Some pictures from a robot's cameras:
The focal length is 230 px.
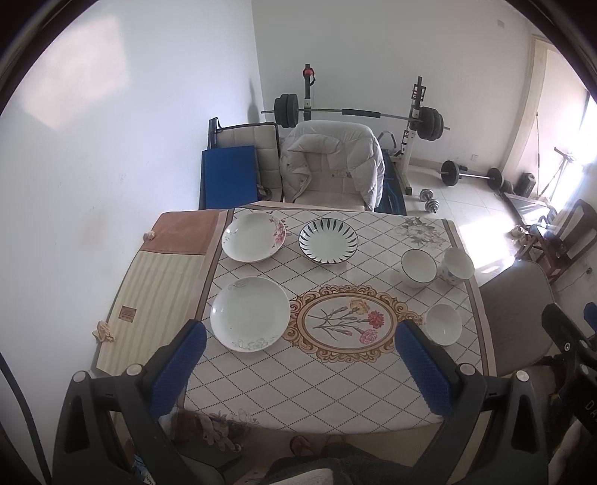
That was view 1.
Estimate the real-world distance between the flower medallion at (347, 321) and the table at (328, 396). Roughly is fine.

0.20 m

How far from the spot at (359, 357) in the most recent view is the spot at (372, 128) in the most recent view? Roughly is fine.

2.25 m

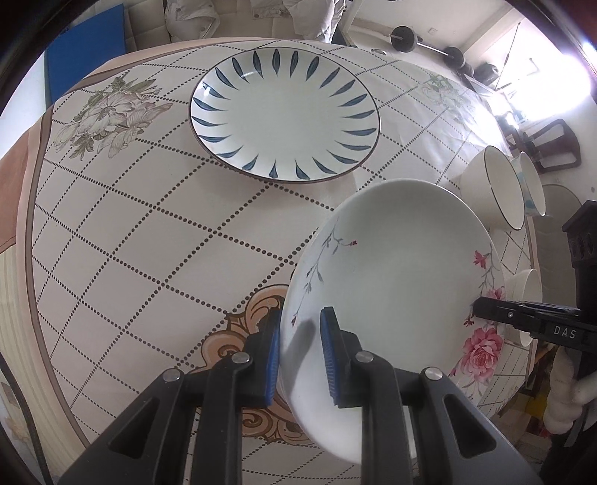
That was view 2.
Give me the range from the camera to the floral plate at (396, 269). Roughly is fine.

0.15 m

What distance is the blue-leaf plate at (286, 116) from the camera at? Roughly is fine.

0.19 m

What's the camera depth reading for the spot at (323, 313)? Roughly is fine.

0.11 m

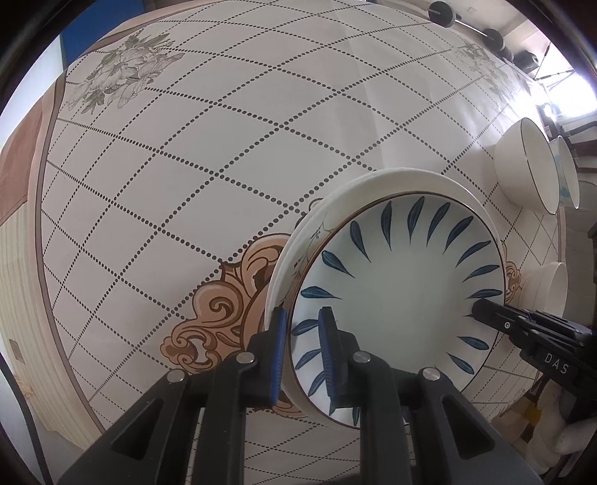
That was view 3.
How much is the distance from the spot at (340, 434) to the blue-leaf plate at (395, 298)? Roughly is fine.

0.16 m

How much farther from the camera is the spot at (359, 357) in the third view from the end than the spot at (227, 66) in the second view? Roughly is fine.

0.33 m

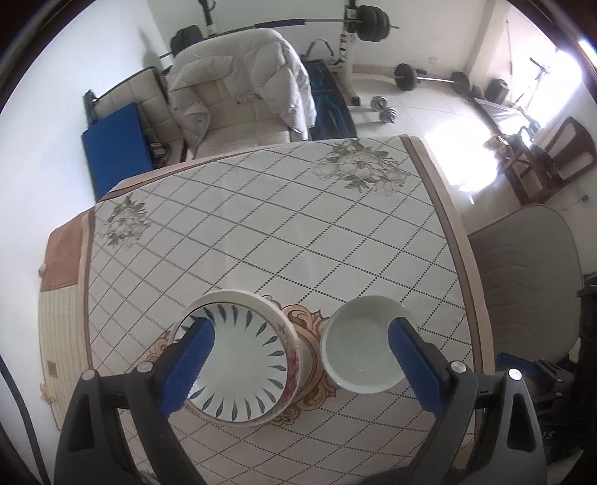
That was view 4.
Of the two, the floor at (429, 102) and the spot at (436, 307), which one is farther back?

the floor at (429, 102)

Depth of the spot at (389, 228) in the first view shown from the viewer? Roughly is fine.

0.74 m

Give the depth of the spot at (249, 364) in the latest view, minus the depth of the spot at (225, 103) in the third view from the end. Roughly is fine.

0.12 m

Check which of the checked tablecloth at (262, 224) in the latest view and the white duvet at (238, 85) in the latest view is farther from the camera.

the white duvet

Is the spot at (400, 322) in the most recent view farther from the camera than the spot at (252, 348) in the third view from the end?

yes

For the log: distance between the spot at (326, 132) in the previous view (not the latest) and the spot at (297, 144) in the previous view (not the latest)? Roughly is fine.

0.03 m

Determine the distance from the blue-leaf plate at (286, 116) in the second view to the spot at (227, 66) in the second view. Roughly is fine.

0.09 m

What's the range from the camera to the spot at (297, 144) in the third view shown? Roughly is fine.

0.16 m

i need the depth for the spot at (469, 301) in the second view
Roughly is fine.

0.15 m

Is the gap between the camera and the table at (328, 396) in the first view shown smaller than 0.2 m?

no

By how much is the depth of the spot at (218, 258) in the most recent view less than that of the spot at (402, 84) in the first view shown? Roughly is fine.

1.23 m

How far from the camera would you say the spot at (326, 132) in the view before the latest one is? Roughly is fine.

0.16 m

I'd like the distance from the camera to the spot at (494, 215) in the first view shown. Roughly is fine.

1.81 m

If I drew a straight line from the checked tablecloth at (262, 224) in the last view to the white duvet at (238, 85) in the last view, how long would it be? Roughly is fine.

0.70 m

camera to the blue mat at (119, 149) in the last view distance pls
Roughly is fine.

0.68 m

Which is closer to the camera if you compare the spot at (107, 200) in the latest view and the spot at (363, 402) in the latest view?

the spot at (363, 402) in the latest view

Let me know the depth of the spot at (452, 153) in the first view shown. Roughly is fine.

2.10 m

